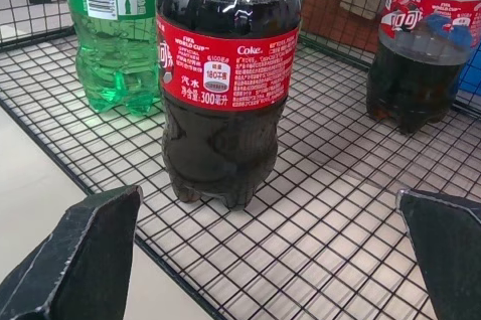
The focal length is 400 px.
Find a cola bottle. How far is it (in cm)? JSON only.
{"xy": [227, 4], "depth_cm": 16.0}
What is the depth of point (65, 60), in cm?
34.4
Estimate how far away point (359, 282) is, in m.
0.20
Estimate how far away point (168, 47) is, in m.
0.17
